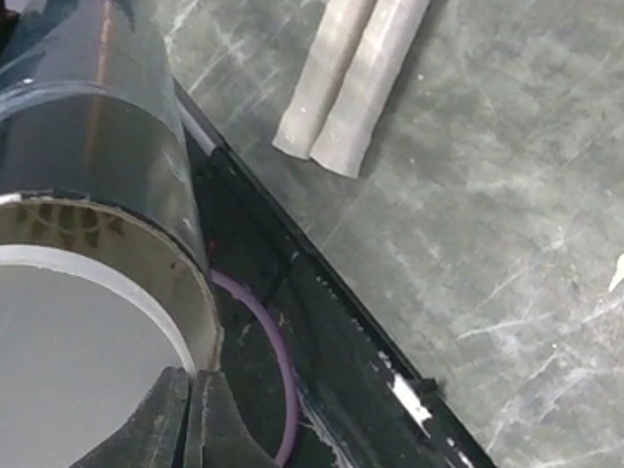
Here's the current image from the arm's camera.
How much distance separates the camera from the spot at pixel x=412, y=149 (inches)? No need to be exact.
16in.

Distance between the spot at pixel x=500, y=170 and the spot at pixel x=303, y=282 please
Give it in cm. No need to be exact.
approx 14cm

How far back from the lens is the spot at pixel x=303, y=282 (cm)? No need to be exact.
It's about 47cm away.

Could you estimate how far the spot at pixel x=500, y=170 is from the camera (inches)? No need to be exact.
About 15in from the camera.

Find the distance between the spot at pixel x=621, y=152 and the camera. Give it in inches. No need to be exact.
Around 13in.

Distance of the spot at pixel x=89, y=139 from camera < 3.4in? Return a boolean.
False

